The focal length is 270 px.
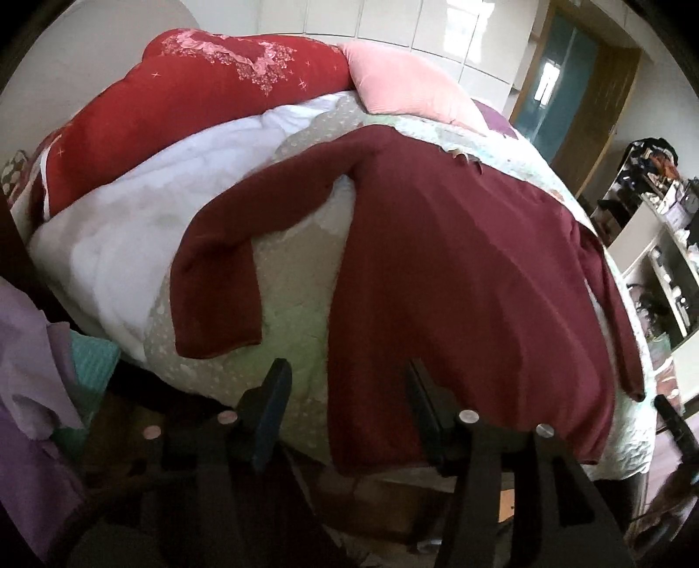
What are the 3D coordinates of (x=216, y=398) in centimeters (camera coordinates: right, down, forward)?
(-9.8, 7.7, 17.4)

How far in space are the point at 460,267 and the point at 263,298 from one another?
0.186m

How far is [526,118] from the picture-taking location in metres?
2.057

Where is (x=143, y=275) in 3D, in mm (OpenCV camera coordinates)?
(-190, -18, 197)

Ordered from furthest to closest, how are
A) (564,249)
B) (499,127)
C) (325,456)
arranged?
(499,127), (564,249), (325,456)

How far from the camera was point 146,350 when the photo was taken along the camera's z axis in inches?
7.21

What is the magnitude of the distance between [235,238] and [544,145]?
364.2 centimetres

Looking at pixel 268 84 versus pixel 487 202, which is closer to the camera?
pixel 487 202

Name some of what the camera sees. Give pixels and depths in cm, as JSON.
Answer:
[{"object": "red pillow", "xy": [196, 96], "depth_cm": 31.0}, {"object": "quilted bed", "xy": [297, 271], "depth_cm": 23.1}, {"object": "pink pillow", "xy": [406, 84], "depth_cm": 51.8}]

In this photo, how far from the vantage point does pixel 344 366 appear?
18.7cm

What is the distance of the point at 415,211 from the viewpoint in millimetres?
291

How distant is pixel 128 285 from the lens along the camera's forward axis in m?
0.189

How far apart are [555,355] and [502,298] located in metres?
0.083

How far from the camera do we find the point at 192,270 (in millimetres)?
173

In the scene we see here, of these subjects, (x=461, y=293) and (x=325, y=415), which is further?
(x=461, y=293)

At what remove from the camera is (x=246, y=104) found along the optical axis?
406mm

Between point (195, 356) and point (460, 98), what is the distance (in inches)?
33.59

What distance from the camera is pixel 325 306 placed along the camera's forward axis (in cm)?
21.5
